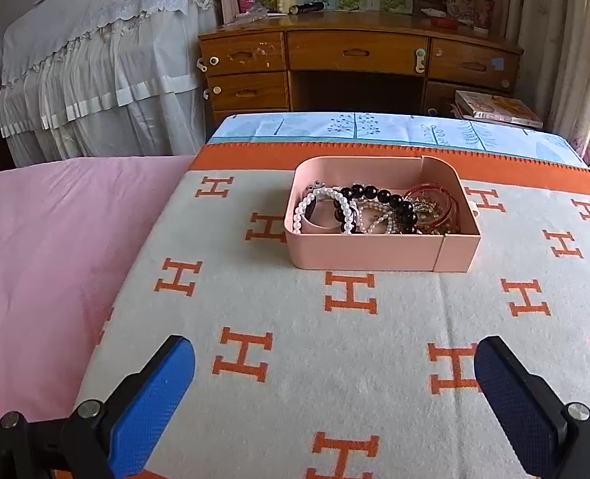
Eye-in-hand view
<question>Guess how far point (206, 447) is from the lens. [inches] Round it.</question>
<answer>8 inches.</answer>
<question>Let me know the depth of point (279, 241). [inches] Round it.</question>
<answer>14 inches.</answer>
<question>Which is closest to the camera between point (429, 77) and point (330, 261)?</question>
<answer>Point (330, 261).</answer>
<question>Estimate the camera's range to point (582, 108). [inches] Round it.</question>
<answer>21 inches.</answer>
